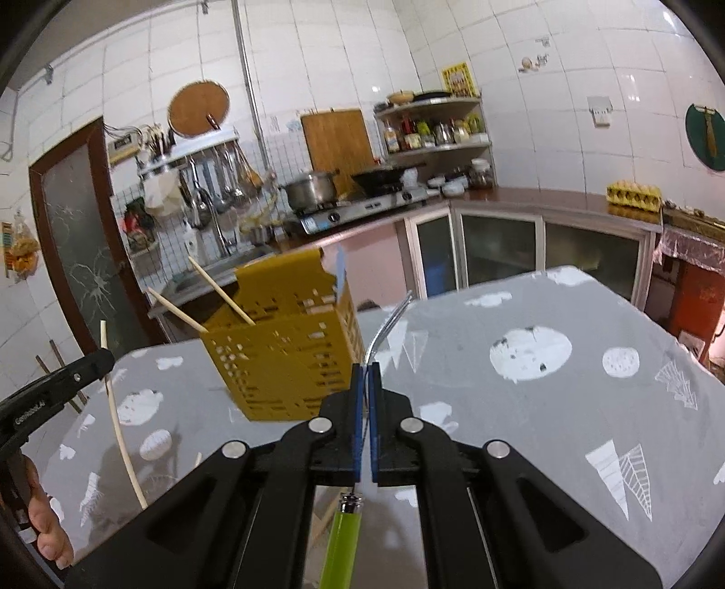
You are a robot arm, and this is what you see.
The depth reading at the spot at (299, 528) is 1.7 inches.
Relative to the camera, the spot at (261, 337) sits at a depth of 9.6 inches.
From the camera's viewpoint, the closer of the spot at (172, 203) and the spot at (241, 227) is the spot at (172, 203).
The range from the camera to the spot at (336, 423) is 3.3 inches.
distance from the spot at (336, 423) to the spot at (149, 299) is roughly 67.4 inches
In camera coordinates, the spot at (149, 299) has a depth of 50.0 inches.
